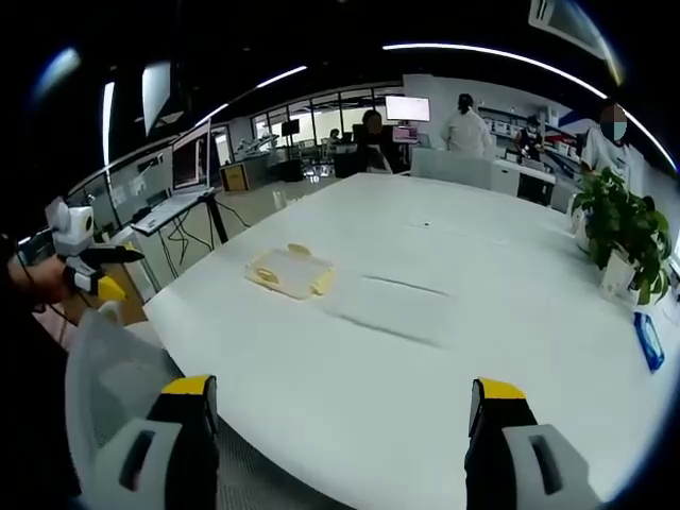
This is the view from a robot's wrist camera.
how far is the spot at (376, 372) from the container at (290, 274) in real life Answer: 0.253m
Give me the range from the camera to the container at (290, 274). Answer: 0.424m
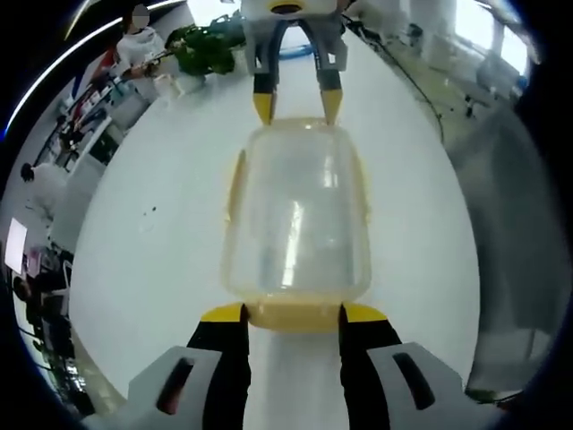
how far is the spot at (253, 331) from the round white table at (152, 261) in real life Answer: 0.226m
Give me the range from the camera to the round white table at (152, 261). Answer: 0.270m
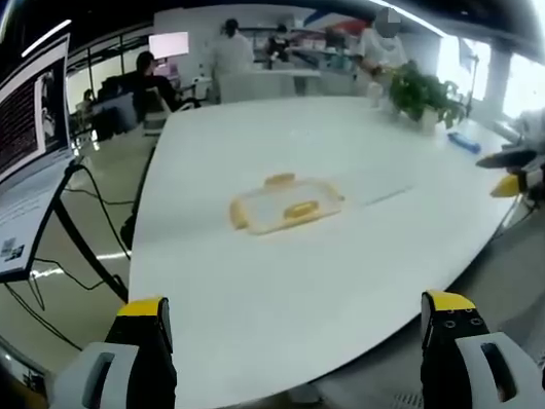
how far is the spot at (414, 146) from the spot at (156, 81) in real life Answer: 2.003m
Give me the range from the camera to the potted plant at (422, 94). Answer: 0.658m
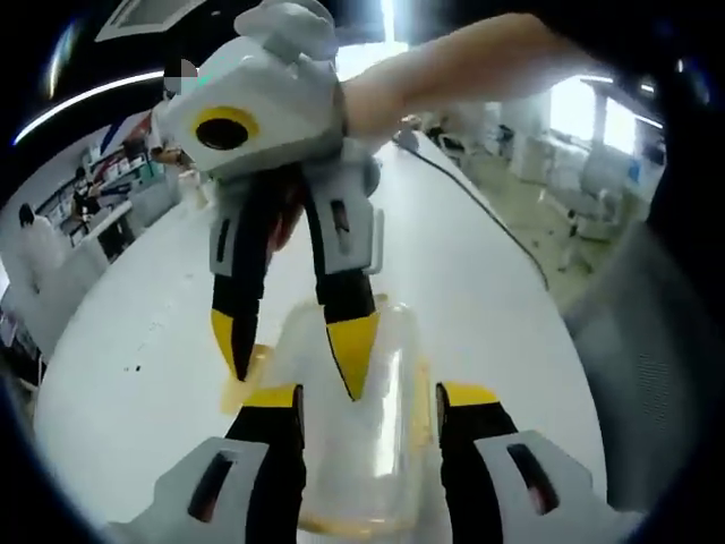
how far is the round white desk at (476, 283) from the spot at (282, 260) in real life Answer: 0.302m
Give me the range from the camera to the spot at (223, 119). Answer: 0.065m
